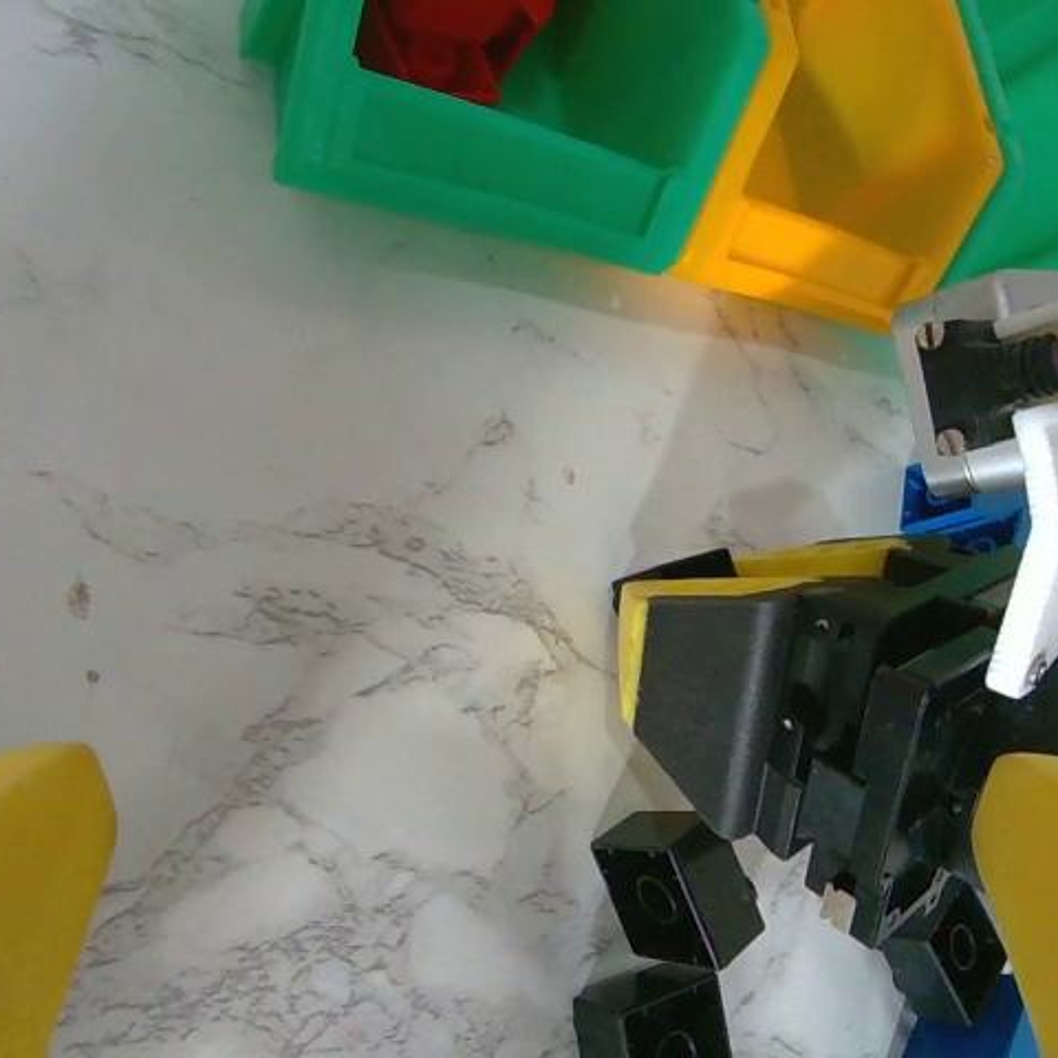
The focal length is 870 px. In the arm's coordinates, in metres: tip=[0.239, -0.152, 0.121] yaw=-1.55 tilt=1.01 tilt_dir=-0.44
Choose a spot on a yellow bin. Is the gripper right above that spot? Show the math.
Yellow bin: at (862, 164)
Spot straight below the gripper: (239, 806)
Gap right in the image: about 0.198 m
Gap up in the image: about 0.244 m
Image right, in the arm's axes = (cos(yaw), sin(yaw)) = (cos(-1.55), sin(-1.55)) = (0.021, -1.000)
Image up, in the arm's axes = (-sin(yaw), cos(yaw)) = (1.000, 0.021)
Move = gap right * image right + gap up * image up = 0.198 * (0.021, -1.000) + 0.244 * (1.000, 0.021) = (0.248, -0.193) m
New position = tip + move = (0.239, -0.152) + (0.248, -0.193) = (0.487, -0.345) m
Distance to move = sqrt(0.248^2 + (-0.193)^2) = 0.314 m
Lined up (within 0.02 m)? 0.314 >= 0.02, so no
